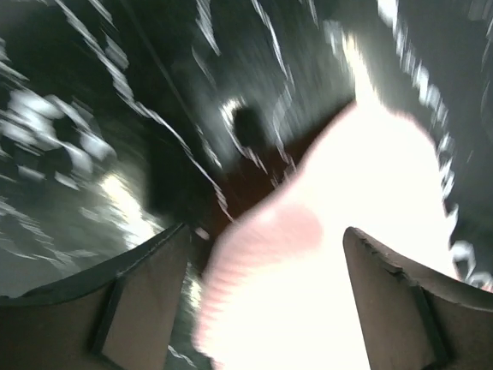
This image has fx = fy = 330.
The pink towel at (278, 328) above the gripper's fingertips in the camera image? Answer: no
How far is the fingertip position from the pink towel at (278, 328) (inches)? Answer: approximately 4.3 inches
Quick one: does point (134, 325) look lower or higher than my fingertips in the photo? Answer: lower
